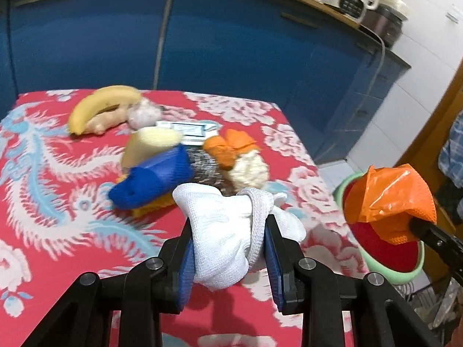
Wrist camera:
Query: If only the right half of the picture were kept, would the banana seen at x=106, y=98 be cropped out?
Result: yes
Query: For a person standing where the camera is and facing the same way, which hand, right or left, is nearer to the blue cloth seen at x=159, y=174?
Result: left
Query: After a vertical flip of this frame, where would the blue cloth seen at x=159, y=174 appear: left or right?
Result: left
